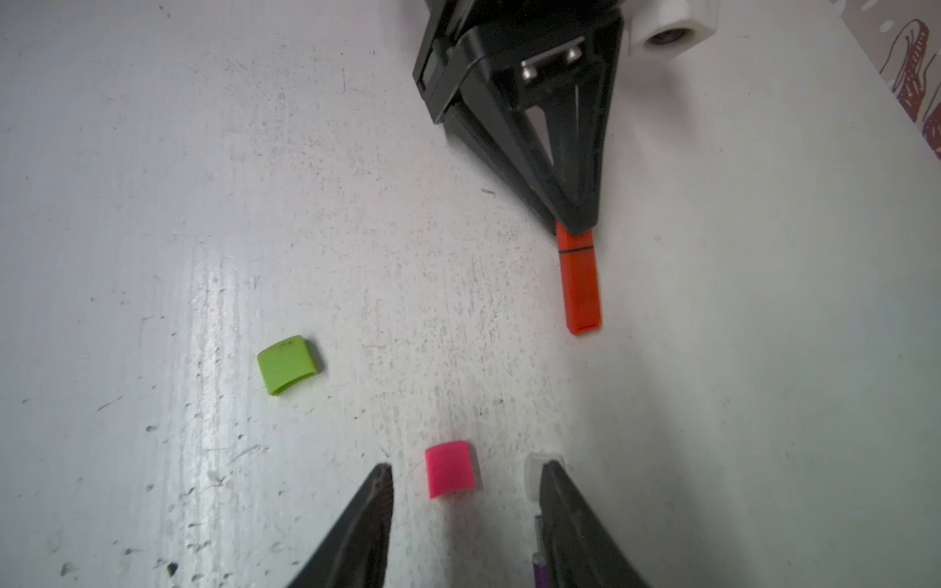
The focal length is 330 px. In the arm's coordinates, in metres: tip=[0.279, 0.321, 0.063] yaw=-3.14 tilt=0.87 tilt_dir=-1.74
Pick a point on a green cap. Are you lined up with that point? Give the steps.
Green cap: pixel (288, 363)
Spot straight below the gripper: (448, 467)
Gap right in the picture: about -0.067 m
Gap up in the picture: about 0.035 m
Picture right, in the arm's axes = (cos(yaw), sin(yaw)) = (cos(-3.14), sin(-3.14)) = (-1.000, -0.002)
Picture up, in the arm's axes = (-sin(yaw), cos(yaw)) = (0.002, -1.000)
Move = gap right * picture right + gap up * picture up = -0.067 * (-1.000, -0.002) + 0.035 * (0.002, -1.000) = (0.067, -0.035) m
Goal = tip + move = (0.279, 0.321) + (0.067, -0.035) = (0.346, 0.286) m
Distance to move = sqrt(0.067^2 + (-0.035)^2) = 0.076 m
Lined up (within 0.02 m)? 0.076 >= 0.02, so no
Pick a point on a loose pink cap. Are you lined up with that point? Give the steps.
Loose pink cap: pixel (451, 468)
Spot straight below the gripper: (448, 467)
Gap right in the picture: about 0.001 m
Gap up in the picture: about -0.001 m
Picture right, in the arm's axes = (cos(yaw), sin(yaw)) = (cos(-3.14), sin(-3.14)) = (-1.000, -0.002)
Picture up, in the arm's axes = (-sin(yaw), cos(yaw)) = (0.002, -1.000)
Move = gap right * picture right + gap up * picture up = 0.001 * (-1.000, -0.002) + (-0.001) * (0.002, -1.000) = (-0.001, 0.001) m
Goal = tip + move = (0.279, 0.321) + (-0.001, 0.001) = (0.278, 0.322) m
Distance to move = sqrt((-0.001)^2 + 0.001^2) = 0.001 m
Lined up (within 0.02 m)? 0.001 < 0.02, so yes
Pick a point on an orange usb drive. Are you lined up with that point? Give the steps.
Orange usb drive: pixel (580, 284)
Spot straight below the gripper: (448, 467)
Gap right in the picture: about 0.063 m
Gap up in the picture: about 0.077 m
Picture right, in the arm's axes = (cos(yaw), sin(yaw)) = (cos(-3.14), sin(-3.14)) = (-1.000, -0.002)
Picture up, in the arm's axes = (-sin(yaw), cos(yaw)) = (0.002, -1.000)
Move = gap right * picture right + gap up * picture up = 0.063 * (-1.000, -0.002) + 0.077 * (0.002, -1.000) = (-0.063, -0.077) m
Goal = tip + move = (0.279, 0.321) + (-0.063, -0.077) = (0.216, 0.244) m
Distance to move = sqrt((-0.063)^2 + (-0.077)^2) = 0.099 m
Lined up (within 0.02 m)? 0.099 >= 0.02, so no
